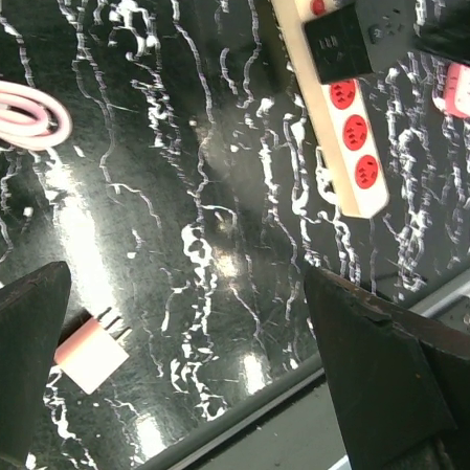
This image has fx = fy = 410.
If you numbered the pink plug adapter at (90, 355) and the black socket cube at (357, 40) from left to right, which would get number 1: the black socket cube at (357, 40) or the pink plug adapter at (90, 355)?
the pink plug adapter
Reading across the image the way English is read, which one comes later, the power strip at (336, 108) or the pink plug adapter at (90, 355)?
the power strip
If pixels are streamed from the bottom row upward, does the pink plug adapter at (90, 355) arrive before the power strip at (336, 108)?
yes
In image coordinates where y increases downward, which object has the smaller y value: the power strip at (336, 108) or the pink plug adapter at (90, 355)?
the power strip
